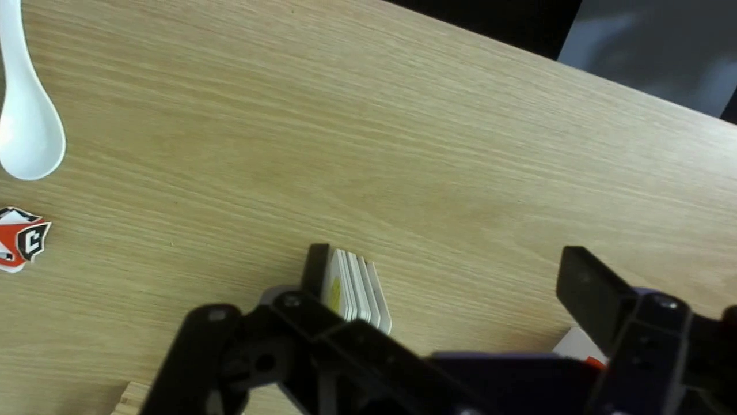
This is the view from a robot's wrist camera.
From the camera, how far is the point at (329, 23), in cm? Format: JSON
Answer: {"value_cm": 30.3}
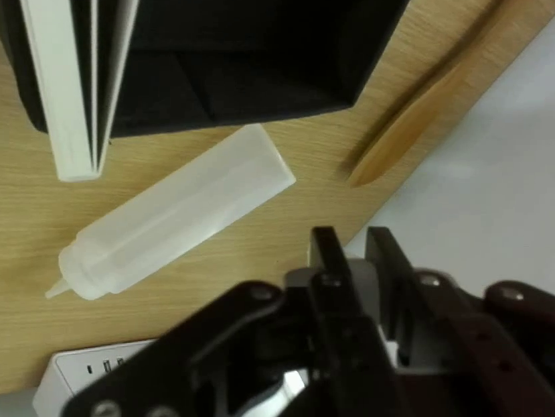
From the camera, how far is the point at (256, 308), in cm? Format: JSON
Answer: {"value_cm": 11.3}
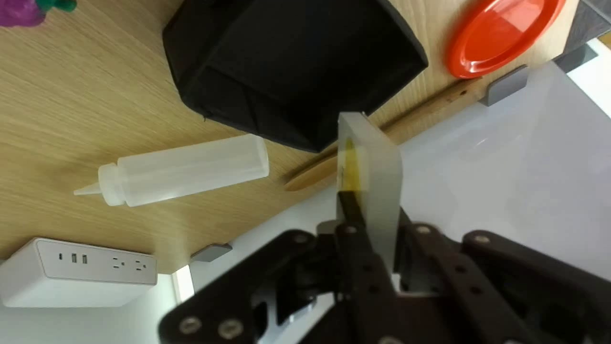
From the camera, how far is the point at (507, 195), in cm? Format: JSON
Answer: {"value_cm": 53.0}
